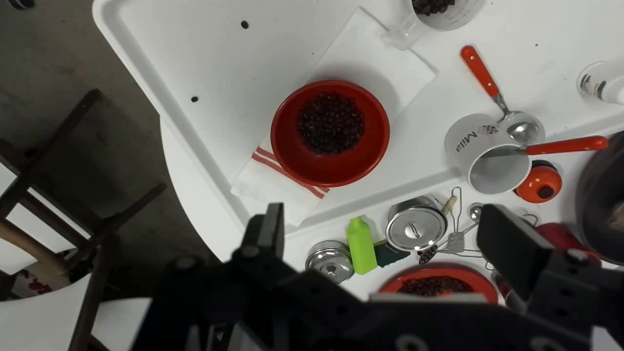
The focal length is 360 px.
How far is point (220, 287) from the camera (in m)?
0.110
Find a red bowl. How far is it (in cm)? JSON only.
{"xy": [316, 170], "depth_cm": 54.1}
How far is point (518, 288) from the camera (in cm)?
13.0
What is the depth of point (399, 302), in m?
0.097
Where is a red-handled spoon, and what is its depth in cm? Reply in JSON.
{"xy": [480, 70], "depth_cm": 48.4}
